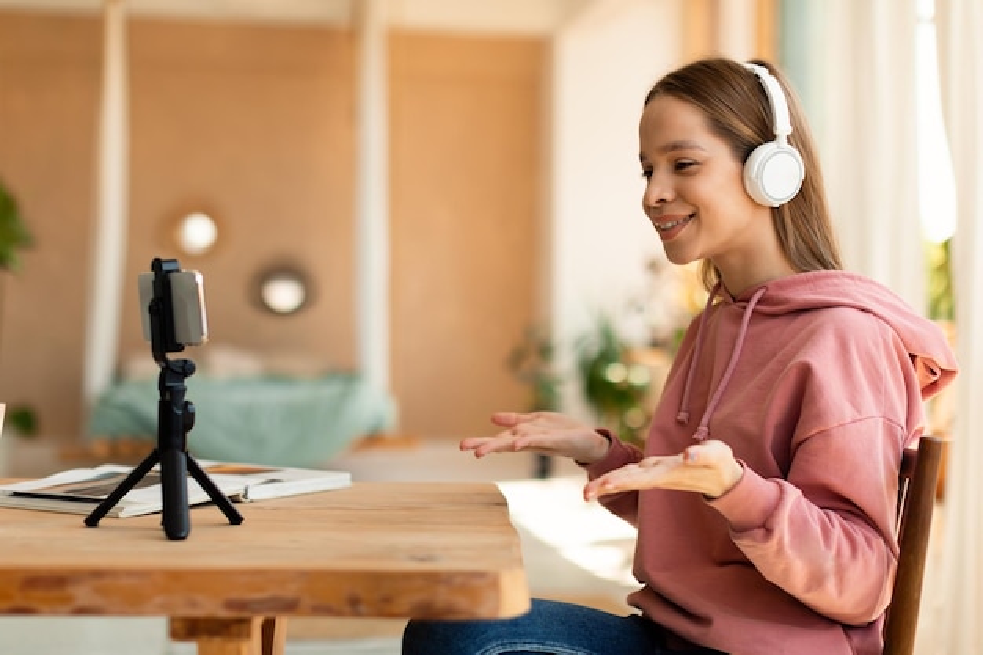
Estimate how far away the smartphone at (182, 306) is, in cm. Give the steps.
Edge pixels: (183, 269), (183, 345)
Actual size across the view ≈ 7.7 cm
Size in pixels = 345 − 269 = 76 px
Focal length ≈ 1180 px
Depth = focal length × actual size / size in pixels = 1180 × 7.7 / 76 = 119.6 cm
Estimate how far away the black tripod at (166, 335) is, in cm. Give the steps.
Edge pixels: (157, 258), (97, 525)
Actual size across the view ≈ 27.8 cm
Size in pixels = √((157 − 97)² + (525 − 258)²) = 274 px
Depth = focal length × actual size / size in pixels = 1180 × 27.8 / 274 = 119.7 cm
